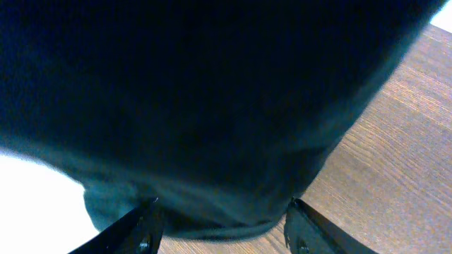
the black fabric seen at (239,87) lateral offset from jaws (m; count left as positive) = -0.01
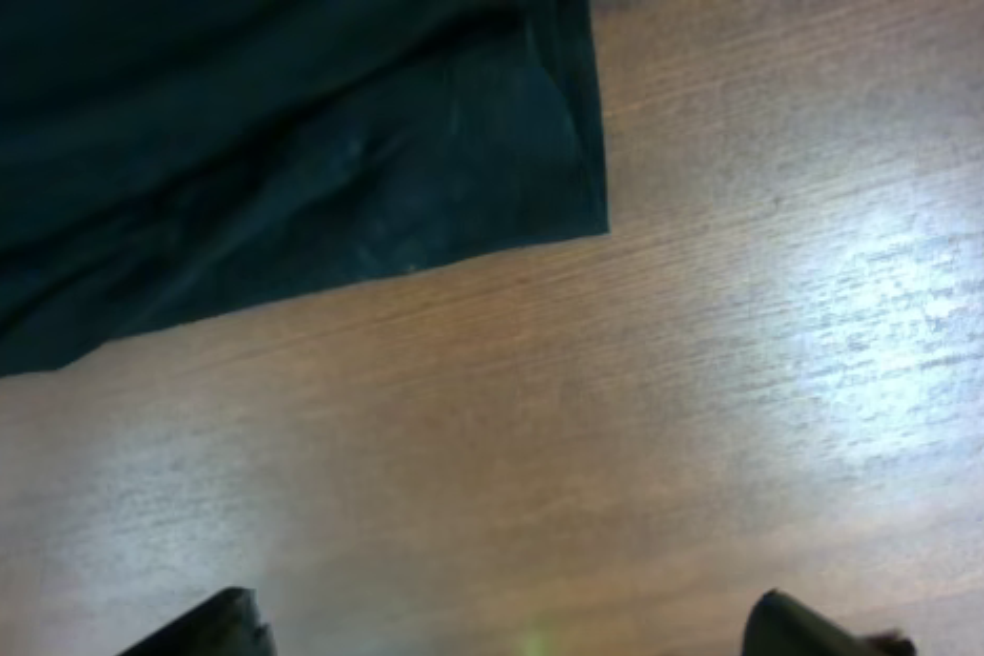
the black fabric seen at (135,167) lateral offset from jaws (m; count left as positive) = 0.12
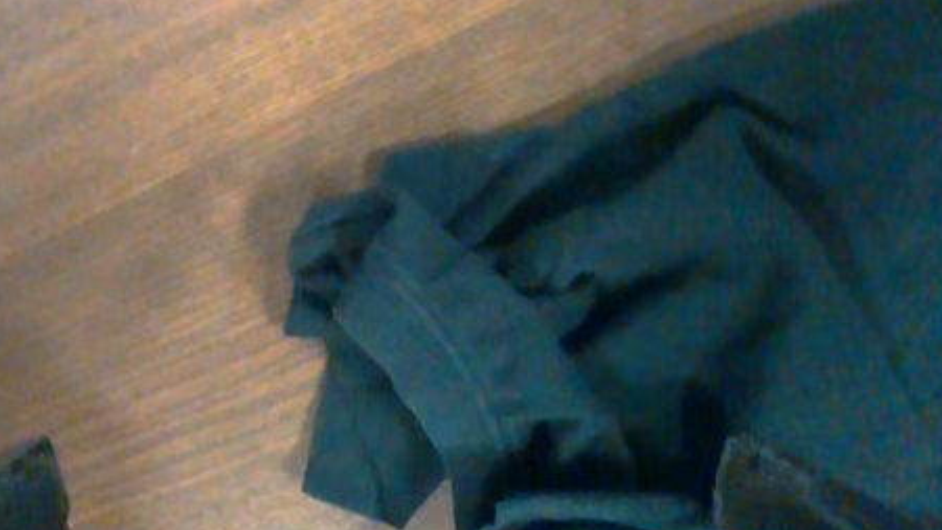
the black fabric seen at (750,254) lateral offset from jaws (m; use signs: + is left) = -0.11
